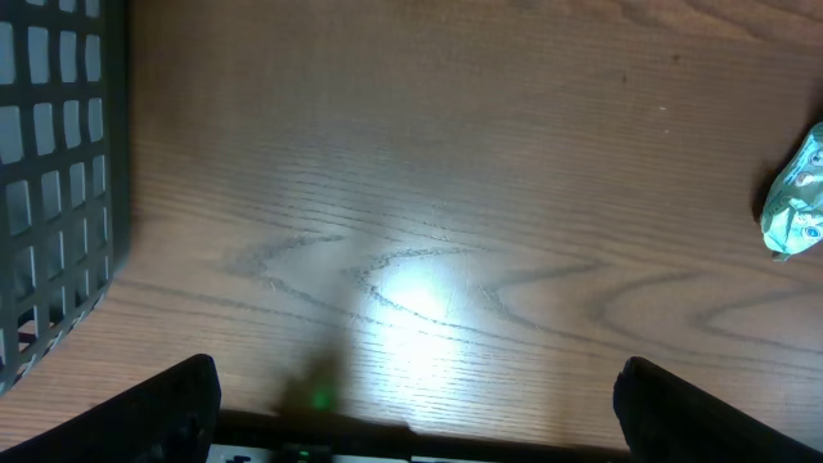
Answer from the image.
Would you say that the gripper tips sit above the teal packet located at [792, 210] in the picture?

No

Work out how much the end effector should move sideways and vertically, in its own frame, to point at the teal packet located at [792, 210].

Right by 0.272 metres and down by 0.045 metres

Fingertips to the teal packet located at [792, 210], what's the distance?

Approx. 0.344 metres

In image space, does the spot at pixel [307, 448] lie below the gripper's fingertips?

Yes

